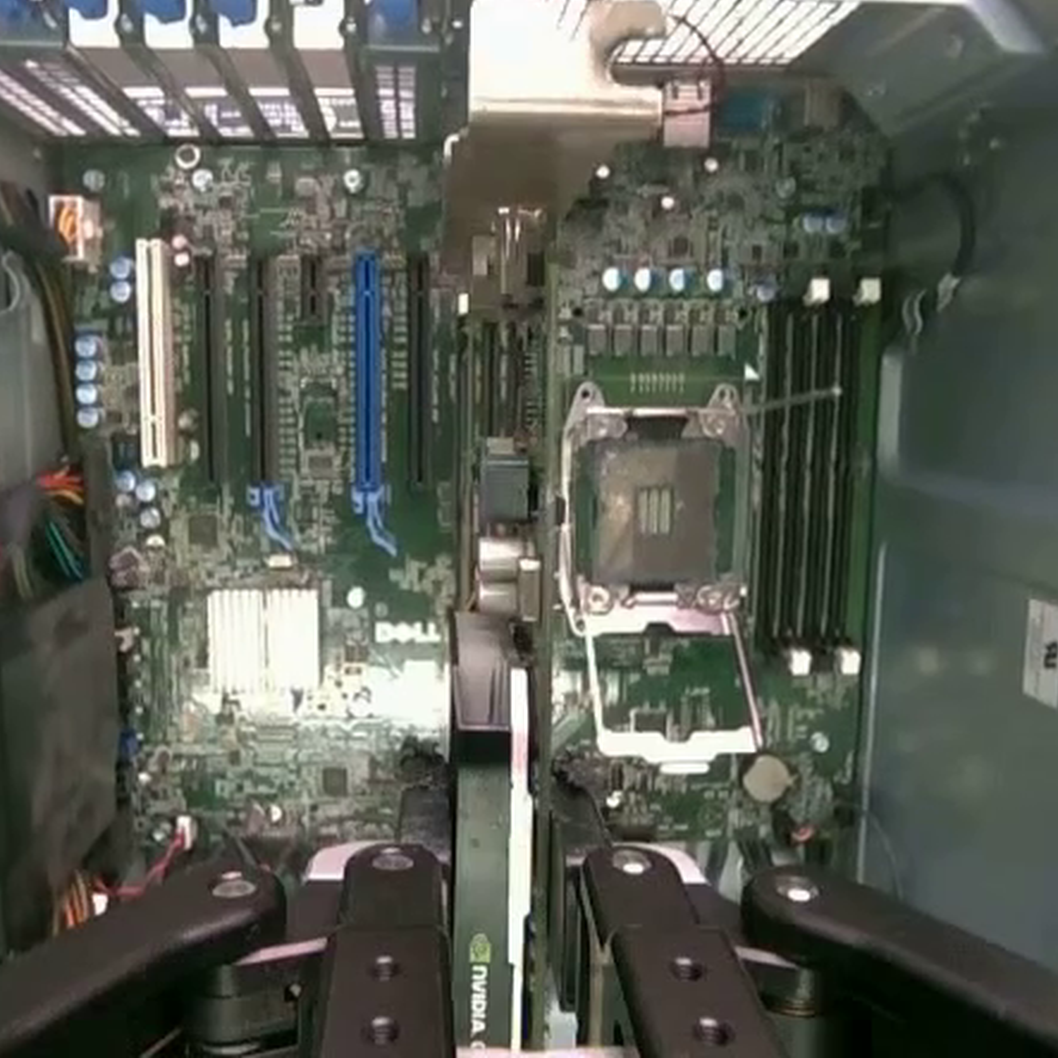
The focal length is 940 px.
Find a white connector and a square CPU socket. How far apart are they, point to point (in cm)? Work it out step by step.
White connector: at (151, 256), depth ~ 35.3 cm
Square CPU socket: at (650, 538), depth ~ 38.2 cm
Gap in the image plane ~ 22.1 cm
Depth gap = 38.2 - 35.3 = 2.9 cm
Total distance = sqrt(gap in the image plane**2 + depth gap**2) = sqrt(22.1**2 + 2.9**2) = 22.3 cm
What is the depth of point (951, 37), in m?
0.253
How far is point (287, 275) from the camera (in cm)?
36.8
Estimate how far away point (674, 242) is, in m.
0.370
